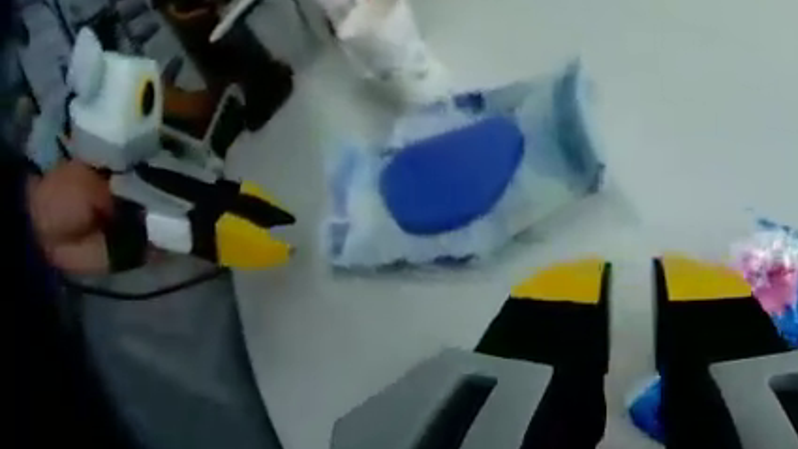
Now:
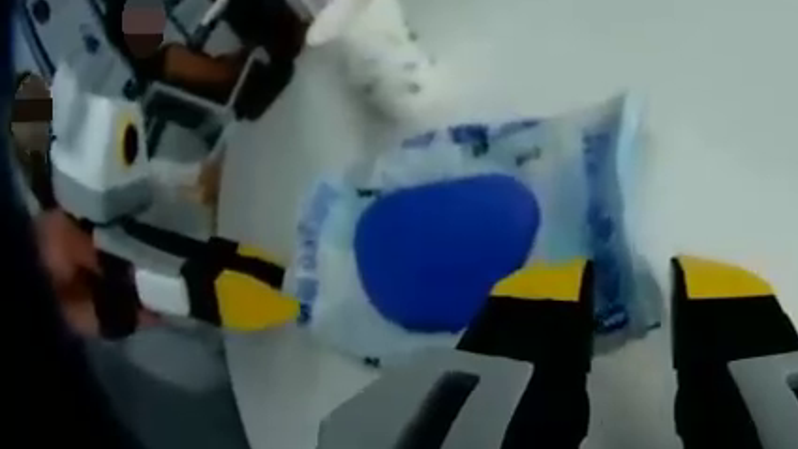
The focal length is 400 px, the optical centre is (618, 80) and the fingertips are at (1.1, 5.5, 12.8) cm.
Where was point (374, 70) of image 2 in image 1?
[391, 62]
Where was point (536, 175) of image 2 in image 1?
[521, 118]
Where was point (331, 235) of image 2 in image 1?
[359, 187]
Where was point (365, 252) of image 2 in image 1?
[388, 193]
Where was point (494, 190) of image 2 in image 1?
[489, 131]
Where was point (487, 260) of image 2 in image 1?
[487, 174]
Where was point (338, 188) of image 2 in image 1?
[364, 152]
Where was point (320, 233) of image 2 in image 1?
[349, 188]
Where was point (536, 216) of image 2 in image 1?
[521, 142]
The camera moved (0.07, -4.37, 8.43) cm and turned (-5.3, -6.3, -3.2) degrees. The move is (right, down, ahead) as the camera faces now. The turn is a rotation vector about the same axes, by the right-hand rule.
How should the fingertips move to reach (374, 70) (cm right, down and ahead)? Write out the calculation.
Match in image 1: (391, 62)
Lens distortion: large, but it mostly cancels out here
Without the rotation = (391, 62) rotated by (5.3, 6.3, 3.2) degrees = (446, 16)
Parallax in x = 446 - 374 = 72 px
Pixels from centre = 446 - 618 = -172 px
Depth = (focal length * move right - pixels from centre * move ahead) / parallax = (400 * 0.07 - (-172) * 8.43) / 72 = (28 - (-1449.96)) / 72 = 1477.96 / 72 = 20.5 cm
Right of the camera: about -14.4 cm
Down from the camera: about -0.6 cm
Offset = (right, down, depth) - fingertips = (-14.4, -0.6, 20.5) - (1.1, 5.5, 12.8) = (-15.5, -6.1, 7.7) cm
Is that point where the fingertips would close? no
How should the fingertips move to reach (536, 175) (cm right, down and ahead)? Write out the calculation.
Match in image 1: (521, 118)
Lens distortion: small
Without the rotation = (521, 118) rotated by (5.3, 6.3, 3.2) degrees = (566, 76)
Parallax in y = 76 - 175 = -99 px
Pixels from centre = 76 - 80 = -4 px
Depth = (focal length * move down - pixels from centre * move ahead) / parallax = (400 * (-4.37) - (-4) * 8.43) / (-99) = (-1748 - (-33.72)) / (-99) = -1714.28 / (-99) = 17.3 cm
Right of the camera: about -3.7 cm
Down from the camera: about 4.3 cm
Offset = (right, down, depth) - fingertips = (-3.7, 4.3, 17.3) - (1.1, 5.5, 12.8) = (-4.8, -1.2, 4.5) cm
Is that point where the fingertips would close? no
